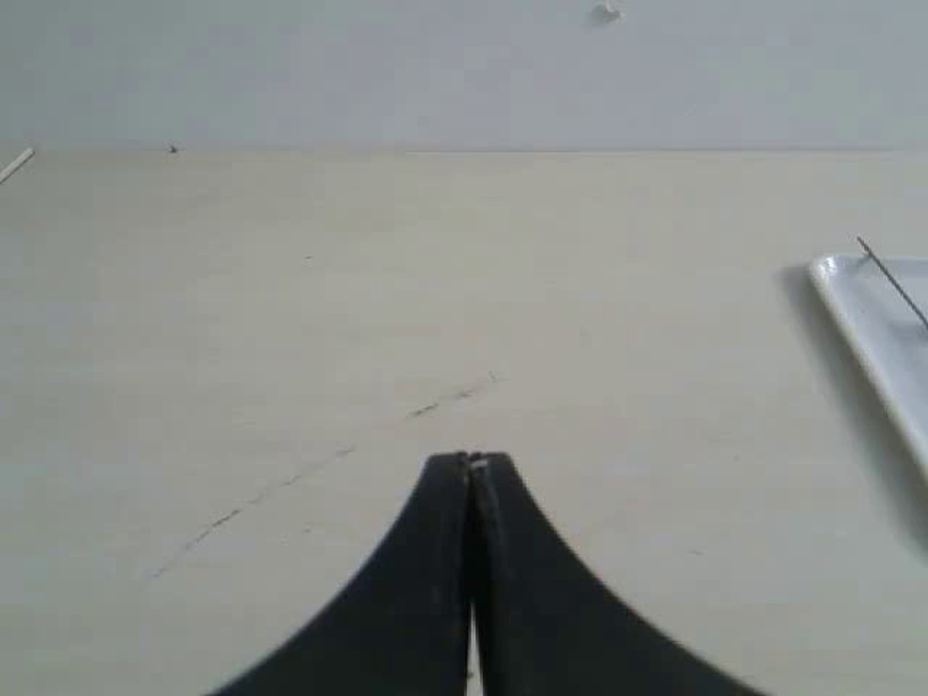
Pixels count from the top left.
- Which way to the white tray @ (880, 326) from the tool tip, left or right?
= right
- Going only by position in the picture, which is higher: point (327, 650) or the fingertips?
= The fingertips
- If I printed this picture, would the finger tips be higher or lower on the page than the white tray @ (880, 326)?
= Lower
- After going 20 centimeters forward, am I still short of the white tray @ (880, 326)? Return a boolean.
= True
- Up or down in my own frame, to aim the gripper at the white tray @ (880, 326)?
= Down
